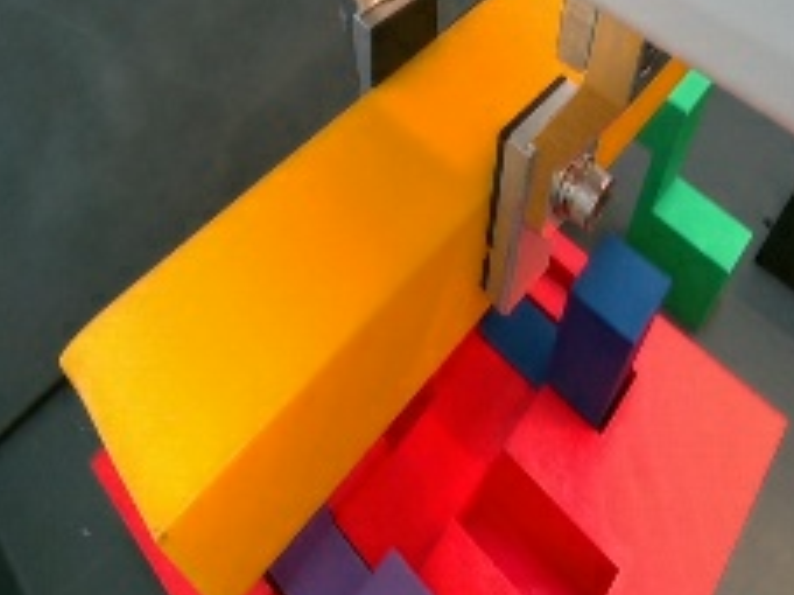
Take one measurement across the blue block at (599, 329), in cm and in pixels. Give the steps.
Physical size ~ 3.2 cm
Edge pixels: (564, 314), (638, 345)
Apparent size = sqrt((638 - 564)**2 + (345 - 314)**2) = 80 px
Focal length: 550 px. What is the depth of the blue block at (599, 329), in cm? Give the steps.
Depth = focal length * physical size / apparent size = 550 * 3.2 / 80 = 22.0 cm
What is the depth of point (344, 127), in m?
0.140
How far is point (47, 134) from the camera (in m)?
0.312
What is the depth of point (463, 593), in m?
0.224
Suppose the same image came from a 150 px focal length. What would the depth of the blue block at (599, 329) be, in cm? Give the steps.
Depth = focal length * physical size / apparent size = 150 * 3.2 / 80 = 6.0 cm
